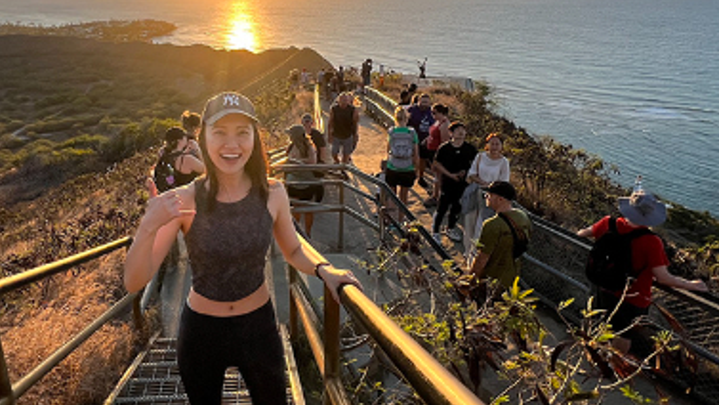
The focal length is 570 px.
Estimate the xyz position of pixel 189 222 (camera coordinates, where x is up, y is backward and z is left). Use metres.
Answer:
(-0.08, -2.33, 0.72)

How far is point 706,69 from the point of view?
60371 millimetres

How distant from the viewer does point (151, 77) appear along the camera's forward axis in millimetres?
70439

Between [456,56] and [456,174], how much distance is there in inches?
2692

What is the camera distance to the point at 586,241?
595 centimetres

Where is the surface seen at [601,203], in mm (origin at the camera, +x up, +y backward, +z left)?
(-47, -13618, -5218)

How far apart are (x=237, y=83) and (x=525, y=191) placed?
51.1 m

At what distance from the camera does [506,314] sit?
8.77 ft

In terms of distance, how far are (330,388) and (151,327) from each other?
12.1 feet

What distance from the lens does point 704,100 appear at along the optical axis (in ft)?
152

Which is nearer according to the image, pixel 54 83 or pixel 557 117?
pixel 557 117

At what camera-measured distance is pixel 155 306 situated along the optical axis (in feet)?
19.1

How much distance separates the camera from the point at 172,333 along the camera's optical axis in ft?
18.1

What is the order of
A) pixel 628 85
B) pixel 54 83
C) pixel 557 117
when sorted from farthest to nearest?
pixel 54 83, pixel 628 85, pixel 557 117

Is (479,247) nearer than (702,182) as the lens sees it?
Yes

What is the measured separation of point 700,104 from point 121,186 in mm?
43400

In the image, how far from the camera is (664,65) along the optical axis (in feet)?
208

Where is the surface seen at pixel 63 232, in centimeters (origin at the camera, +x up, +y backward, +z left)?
(-50, -904, 505)

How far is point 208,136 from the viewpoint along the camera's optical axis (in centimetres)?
232

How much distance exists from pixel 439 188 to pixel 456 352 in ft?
19.6

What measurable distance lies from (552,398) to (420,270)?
138 centimetres

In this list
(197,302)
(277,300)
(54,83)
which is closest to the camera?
(197,302)

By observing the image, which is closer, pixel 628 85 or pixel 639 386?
pixel 639 386
